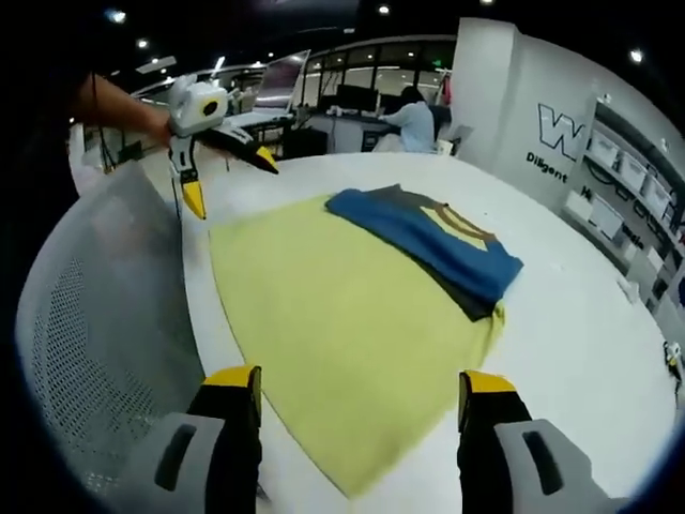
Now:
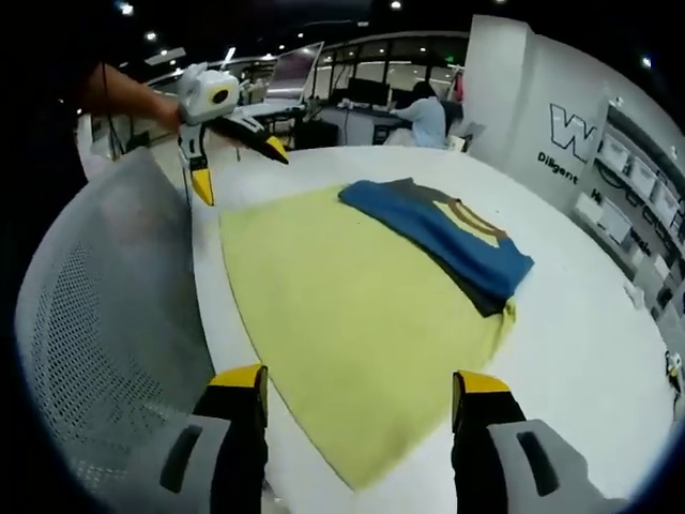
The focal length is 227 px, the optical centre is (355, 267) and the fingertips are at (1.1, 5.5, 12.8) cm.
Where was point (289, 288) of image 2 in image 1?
[278, 299]
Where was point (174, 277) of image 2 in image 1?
[166, 290]
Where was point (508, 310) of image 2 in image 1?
[498, 313]
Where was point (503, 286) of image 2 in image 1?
[492, 289]
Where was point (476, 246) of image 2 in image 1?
[464, 250]
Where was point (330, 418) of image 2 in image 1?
[322, 427]
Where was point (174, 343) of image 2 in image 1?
[166, 354]
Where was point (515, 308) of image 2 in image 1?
[504, 311]
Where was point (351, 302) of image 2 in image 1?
[339, 311]
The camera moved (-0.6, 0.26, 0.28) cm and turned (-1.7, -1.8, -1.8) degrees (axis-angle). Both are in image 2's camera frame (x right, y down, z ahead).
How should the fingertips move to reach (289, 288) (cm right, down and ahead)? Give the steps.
Match in image 1: (278, 299)
Lens distortion: small
Corrected for the turn = (278, 299) rotated by (1.7, 1.8, 1.8) degrees = (285, 290)
Parallax in x = 285 - 289 = -4 px, too small to triangulate
Estimated depth ≈ 22.2 cm
Right of the camera ≈ -6.6 cm
Down from the camera ≈ 2.1 cm
From the fingertips = (right, down, depth) - fingertips = (-6.6, 2.1, 22.2) - (1.1, 5.5, 12.8) = (-7.7, -3.4, 9.4) cm
Would the fingertips close on that exact spot? no
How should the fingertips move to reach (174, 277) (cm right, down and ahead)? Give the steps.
Match in image 1: (166, 290)
Lens distortion: too large to triangulate
Estimated depth ≈ 18.9 cm
Right of the camera ≈ -19.6 cm
Down from the camera ≈ 1.1 cm
From the fingertips = (right, down, depth) - fingertips = (-19.6, 1.1, 18.9) - (1.1, 5.5, 12.8) = (-20.7, -4.4, 6.1) cm
Would the fingertips close on that exact spot? no
